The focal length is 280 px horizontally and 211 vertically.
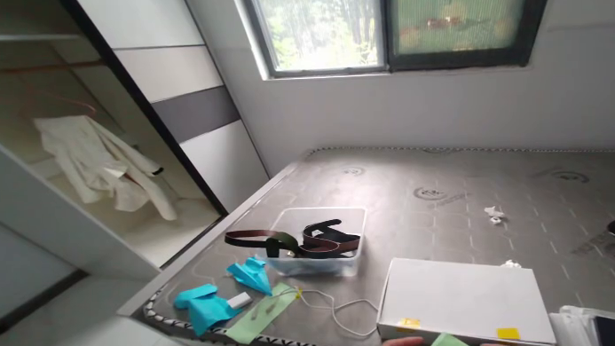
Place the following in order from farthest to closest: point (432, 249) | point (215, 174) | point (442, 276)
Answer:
1. point (215, 174)
2. point (432, 249)
3. point (442, 276)

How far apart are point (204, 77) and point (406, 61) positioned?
3.396ft

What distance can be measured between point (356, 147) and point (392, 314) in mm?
1458

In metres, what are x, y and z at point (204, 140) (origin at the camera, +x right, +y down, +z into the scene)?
(-0.505, -0.196, 1.687)

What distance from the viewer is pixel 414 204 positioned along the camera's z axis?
1090 mm

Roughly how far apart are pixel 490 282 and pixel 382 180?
2.900 ft

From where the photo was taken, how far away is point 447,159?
56.15 inches

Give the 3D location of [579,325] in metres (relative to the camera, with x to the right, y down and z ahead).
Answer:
(0.599, 0.441, 0.420)

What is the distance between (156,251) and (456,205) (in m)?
1.549

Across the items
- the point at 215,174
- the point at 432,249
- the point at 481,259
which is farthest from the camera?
the point at 215,174

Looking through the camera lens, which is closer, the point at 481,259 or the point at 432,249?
the point at 481,259

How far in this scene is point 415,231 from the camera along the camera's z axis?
920 mm

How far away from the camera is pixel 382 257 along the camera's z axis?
32.78 inches

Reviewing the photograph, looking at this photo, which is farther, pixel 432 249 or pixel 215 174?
pixel 215 174

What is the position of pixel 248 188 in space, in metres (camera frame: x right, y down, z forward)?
(-0.363, 0.155, 1.970)

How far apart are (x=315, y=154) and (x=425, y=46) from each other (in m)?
0.954

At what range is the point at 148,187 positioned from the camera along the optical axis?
158.7 cm

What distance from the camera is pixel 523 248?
0.709 metres

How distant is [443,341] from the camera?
27.7cm

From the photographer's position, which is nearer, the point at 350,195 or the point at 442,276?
the point at 442,276

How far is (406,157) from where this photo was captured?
1.545m

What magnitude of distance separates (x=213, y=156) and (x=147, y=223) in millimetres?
720

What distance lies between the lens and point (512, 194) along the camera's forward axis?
3.253 ft
